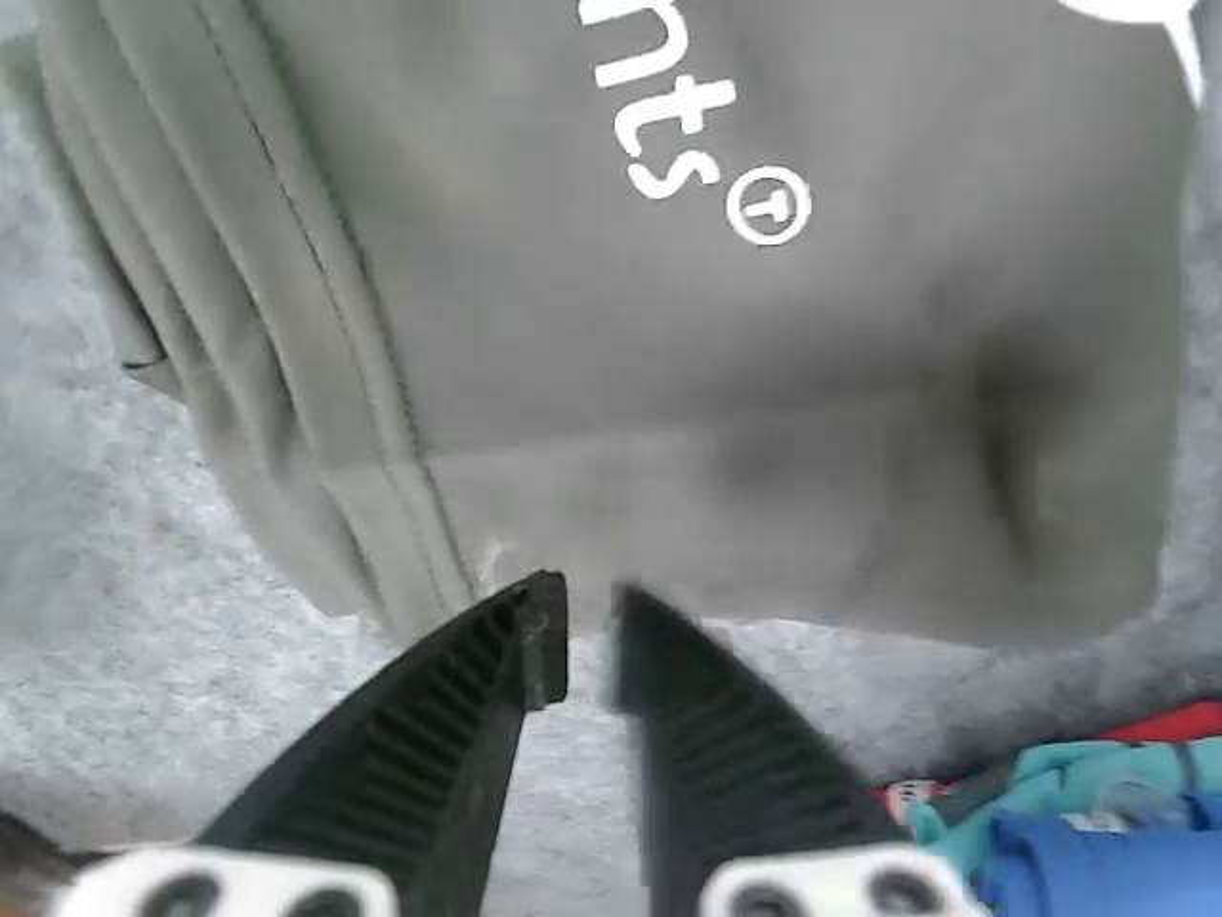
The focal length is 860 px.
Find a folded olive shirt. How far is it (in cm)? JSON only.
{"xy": [764, 381], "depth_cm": 16.3}
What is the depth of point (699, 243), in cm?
15.7
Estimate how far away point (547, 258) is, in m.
0.155
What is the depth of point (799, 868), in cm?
7.5
